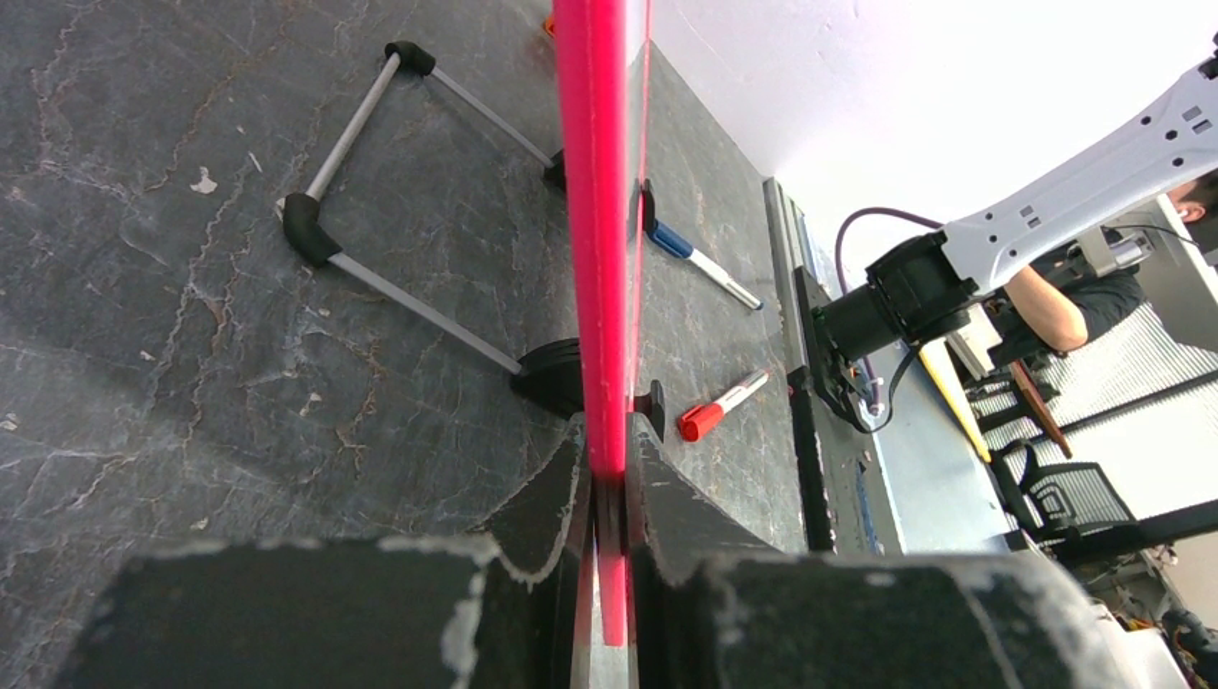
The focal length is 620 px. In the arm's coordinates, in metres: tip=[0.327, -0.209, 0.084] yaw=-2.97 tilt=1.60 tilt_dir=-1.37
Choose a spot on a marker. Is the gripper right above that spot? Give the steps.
Marker: pixel (665, 237)
Where the gripper would land: (432, 534)
Gap right in the picture ≈ 0.125 m
Gap up in the picture ≈ 0.259 m
Picture right, in the arm's axes = (cos(yaw), sin(yaw)) = (cos(-2.97), sin(-2.97)) = (-0.985, -0.171)
Picture up, in the arm's axes = (-sin(yaw), cos(yaw)) = (0.171, -0.985)
Move = gap right · picture right + gap up · picture up = 0.125 · (-0.985, -0.171) + 0.259 · (0.171, -0.985) = (-0.079, -0.276) m
Goal = tip + move = (0.327, -0.209) + (-0.079, -0.276) = (0.248, -0.485) m
Distance to move = √((-0.079)² + (-0.276)²) = 0.287 m
Lined up (within 0.02 m)? 0.287 ≥ 0.02, so no
